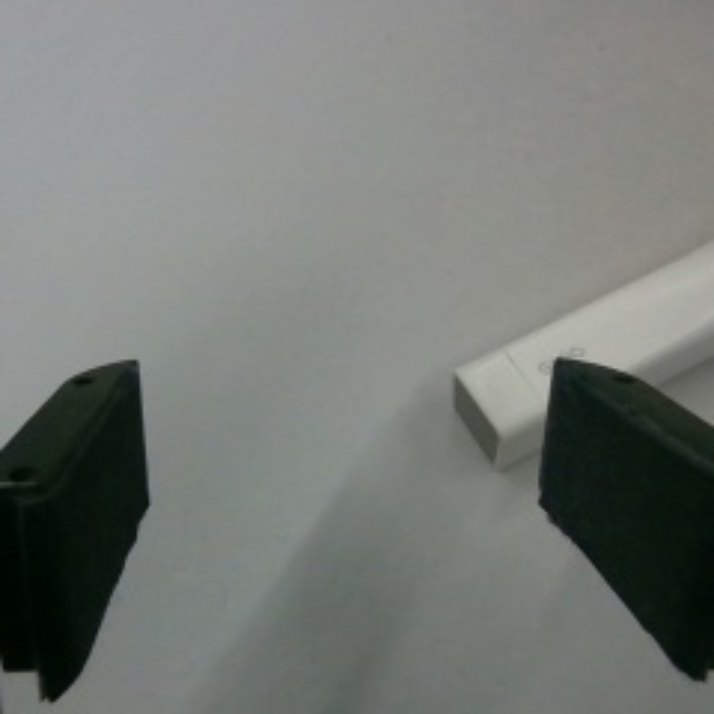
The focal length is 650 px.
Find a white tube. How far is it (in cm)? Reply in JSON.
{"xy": [655, 331], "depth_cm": 13.9}
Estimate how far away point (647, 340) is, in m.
0.138
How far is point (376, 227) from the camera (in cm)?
19.7
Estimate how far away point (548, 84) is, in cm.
22.2
